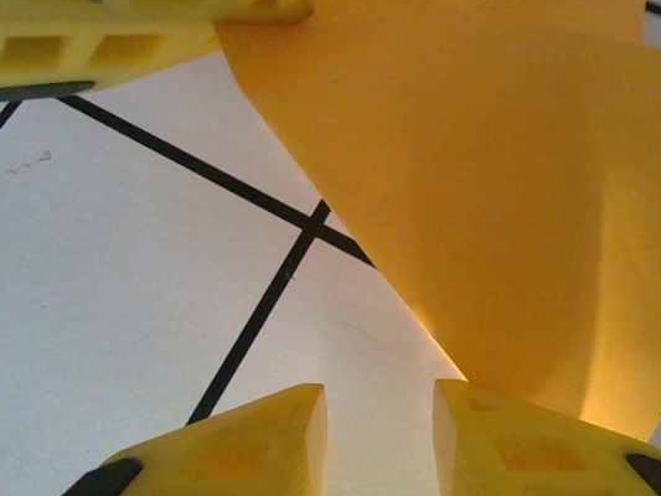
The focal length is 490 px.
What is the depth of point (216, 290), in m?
0.123
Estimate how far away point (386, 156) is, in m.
0.126
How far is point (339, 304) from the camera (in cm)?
12.0
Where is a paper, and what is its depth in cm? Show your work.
Pixel: (531, 172)
Endpoints: (376, 263), (655, 49)
Apparent size = sqrt((655 - 376)^2 + (263 - 49)^2) = 352 px
Actual size ≈ 9.2 cm
Depth = focal length * actual size / apparent size = 490 * 9.2 / 352 = 12.8 cm
